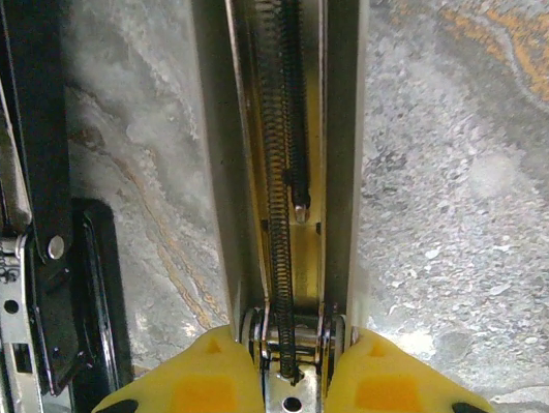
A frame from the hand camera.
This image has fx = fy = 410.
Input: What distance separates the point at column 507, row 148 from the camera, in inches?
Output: That's 4.1 inches.
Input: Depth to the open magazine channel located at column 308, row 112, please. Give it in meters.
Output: It's about 0.071 meters away.
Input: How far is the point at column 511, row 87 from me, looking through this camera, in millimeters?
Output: Estimated at 101 millimeters.
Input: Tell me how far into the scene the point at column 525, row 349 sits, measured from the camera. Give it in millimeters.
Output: Roughly 121 millimeters from the viewpoint.
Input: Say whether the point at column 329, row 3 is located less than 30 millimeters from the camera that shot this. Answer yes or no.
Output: No.
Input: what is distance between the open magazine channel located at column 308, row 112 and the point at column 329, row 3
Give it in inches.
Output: approx 0.7 inches
